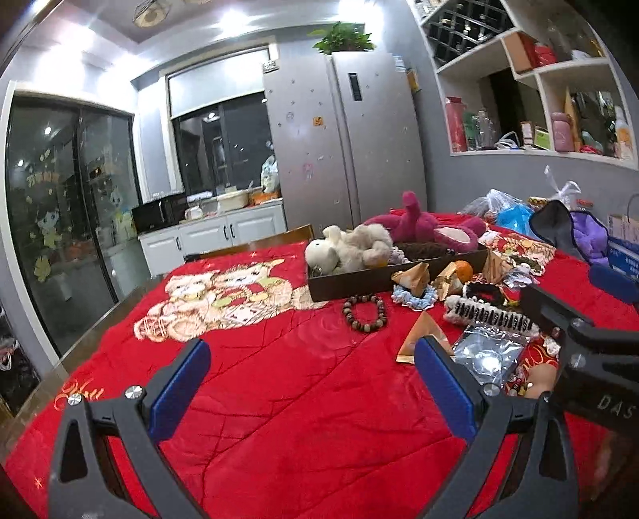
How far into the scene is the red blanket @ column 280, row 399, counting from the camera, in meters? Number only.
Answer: 0.197
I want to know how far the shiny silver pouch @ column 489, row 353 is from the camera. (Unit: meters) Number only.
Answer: 0.174
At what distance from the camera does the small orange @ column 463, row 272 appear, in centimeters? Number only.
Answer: 31.1
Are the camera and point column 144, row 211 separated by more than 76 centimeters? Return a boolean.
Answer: True
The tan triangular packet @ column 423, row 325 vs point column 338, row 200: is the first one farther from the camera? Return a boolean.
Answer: False
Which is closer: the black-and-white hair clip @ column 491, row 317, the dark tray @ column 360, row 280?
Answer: black-and-white hair clip
